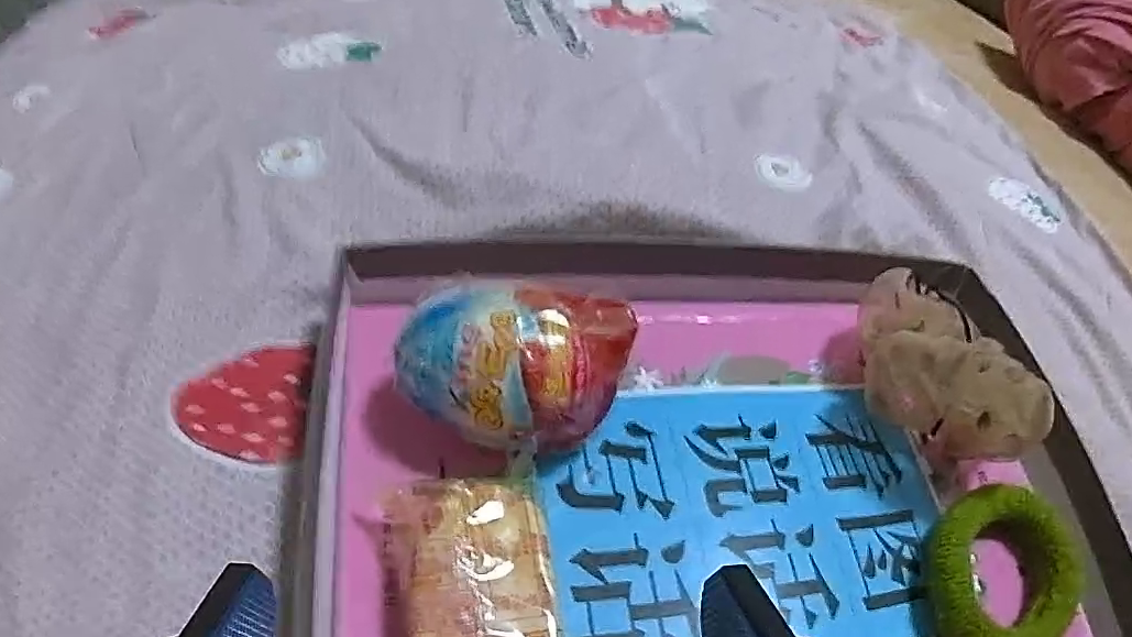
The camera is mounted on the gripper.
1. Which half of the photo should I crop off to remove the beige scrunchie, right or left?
Right
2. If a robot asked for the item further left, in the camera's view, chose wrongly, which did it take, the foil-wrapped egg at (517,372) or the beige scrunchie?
The beige scrunchie
